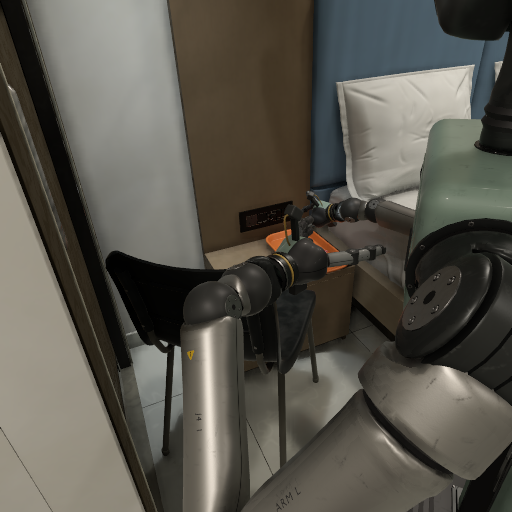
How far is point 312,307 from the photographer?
49.44 inches

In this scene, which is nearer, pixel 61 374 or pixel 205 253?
pixel 61 374

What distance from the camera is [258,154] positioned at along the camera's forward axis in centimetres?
155.4

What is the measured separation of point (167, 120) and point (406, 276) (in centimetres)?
119.6

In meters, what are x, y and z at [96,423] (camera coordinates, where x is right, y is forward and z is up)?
(-0.221, 0.550, -0.232)

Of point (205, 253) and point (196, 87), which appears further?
point (205, 253)

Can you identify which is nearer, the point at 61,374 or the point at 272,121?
the point at 61,374

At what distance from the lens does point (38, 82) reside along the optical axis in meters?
1.094

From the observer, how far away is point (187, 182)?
152.8 centimetres

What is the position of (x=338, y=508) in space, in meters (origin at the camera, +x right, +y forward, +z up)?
(0.065, 0.312, -0.198)

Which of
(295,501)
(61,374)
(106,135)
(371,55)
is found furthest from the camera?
(371,55)

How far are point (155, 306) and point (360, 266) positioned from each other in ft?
2.822

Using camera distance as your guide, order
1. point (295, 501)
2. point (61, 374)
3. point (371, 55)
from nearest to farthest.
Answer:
point (295, 501) → point (61, 374) → point (371, 55)

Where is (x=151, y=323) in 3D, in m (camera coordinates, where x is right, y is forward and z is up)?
(-0.267, 1.016, -0.173)

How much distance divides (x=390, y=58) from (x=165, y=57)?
0.858m

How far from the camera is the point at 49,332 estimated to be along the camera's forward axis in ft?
1.503

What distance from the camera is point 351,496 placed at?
308 mm

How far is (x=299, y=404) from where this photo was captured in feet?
4.856

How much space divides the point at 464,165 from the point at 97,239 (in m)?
1.355

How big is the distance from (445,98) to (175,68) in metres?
1.062

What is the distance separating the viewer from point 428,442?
278 millimetres

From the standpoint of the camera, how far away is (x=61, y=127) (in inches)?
46.50

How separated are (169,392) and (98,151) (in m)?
0.836
